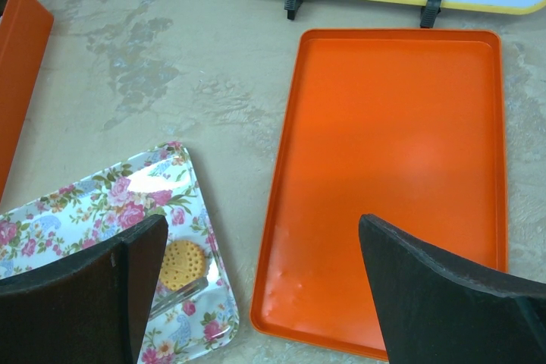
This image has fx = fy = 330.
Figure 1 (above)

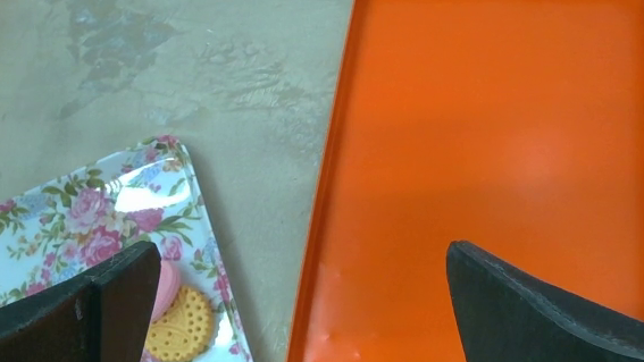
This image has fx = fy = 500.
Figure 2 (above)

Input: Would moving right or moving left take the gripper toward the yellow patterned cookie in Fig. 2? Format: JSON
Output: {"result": "left"}
